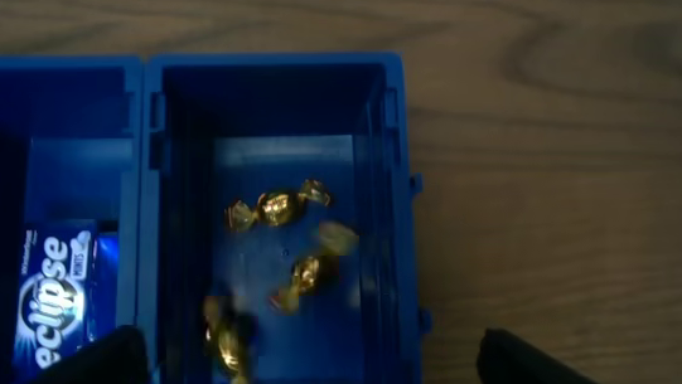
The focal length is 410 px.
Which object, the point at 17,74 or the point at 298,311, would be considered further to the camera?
the point at 298,311

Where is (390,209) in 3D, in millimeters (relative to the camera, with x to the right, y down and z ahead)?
(19, 7, 159)

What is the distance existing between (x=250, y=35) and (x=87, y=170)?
12.3 cm

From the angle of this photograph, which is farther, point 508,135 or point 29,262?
point 508,135

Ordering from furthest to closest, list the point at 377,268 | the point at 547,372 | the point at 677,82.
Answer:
the point at 677,82
the point at 377,268
the point at 547,372

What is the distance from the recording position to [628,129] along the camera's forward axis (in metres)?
0.269

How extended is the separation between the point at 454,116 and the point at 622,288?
14.1 cm

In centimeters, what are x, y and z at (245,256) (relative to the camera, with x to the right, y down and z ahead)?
(-5.3, 3.5, 22.3)

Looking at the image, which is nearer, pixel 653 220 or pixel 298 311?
pixel 298 311

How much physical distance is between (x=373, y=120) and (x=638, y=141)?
190 millimetres

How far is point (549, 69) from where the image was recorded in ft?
0.889

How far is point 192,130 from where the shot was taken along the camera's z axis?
0.192m

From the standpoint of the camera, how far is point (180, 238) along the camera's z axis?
0.170 metres

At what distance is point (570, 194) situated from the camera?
0.840ft

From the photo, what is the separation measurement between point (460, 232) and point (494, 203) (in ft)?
0.091

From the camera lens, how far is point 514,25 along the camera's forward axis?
0.274 metres

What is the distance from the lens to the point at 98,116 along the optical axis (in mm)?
194

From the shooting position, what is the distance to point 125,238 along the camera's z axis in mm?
142

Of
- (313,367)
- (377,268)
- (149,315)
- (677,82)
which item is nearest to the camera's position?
(149,315)

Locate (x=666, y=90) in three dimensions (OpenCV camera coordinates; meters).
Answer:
(0.208, -0.065, 0.278)

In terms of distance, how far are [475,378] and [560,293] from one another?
0.229 ft

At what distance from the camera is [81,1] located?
0.242 meters
